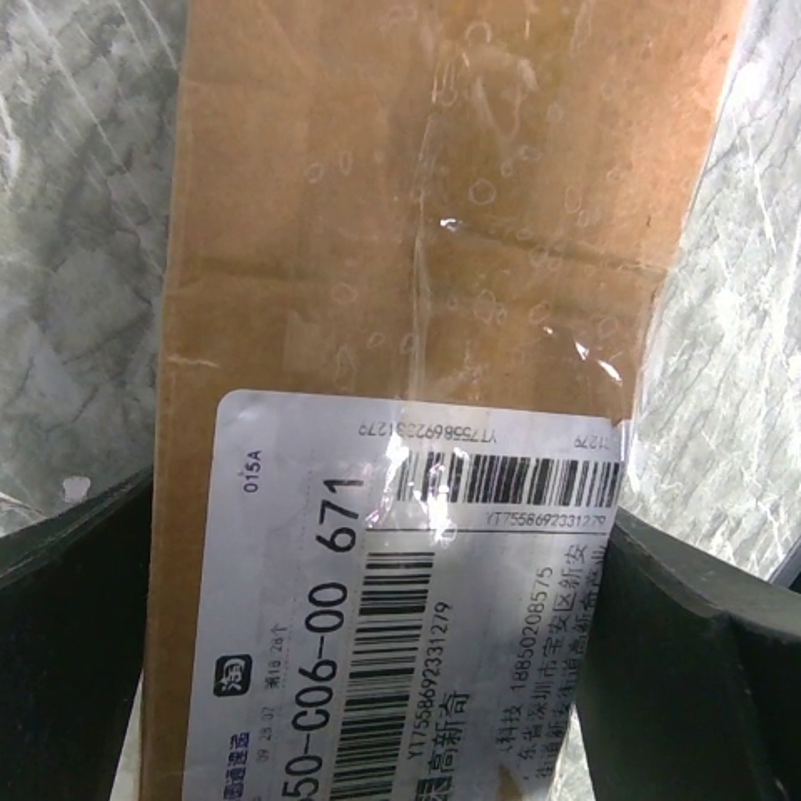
| the white label offset left or right of the gripper | Right by 0.4 inches. |
| the cardboard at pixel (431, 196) depth value | 3.4 inches. |
| the cardboard lateral offset from the jaws | Right by 0.5 inches. |
| the white label depth | 3.8 inches. |
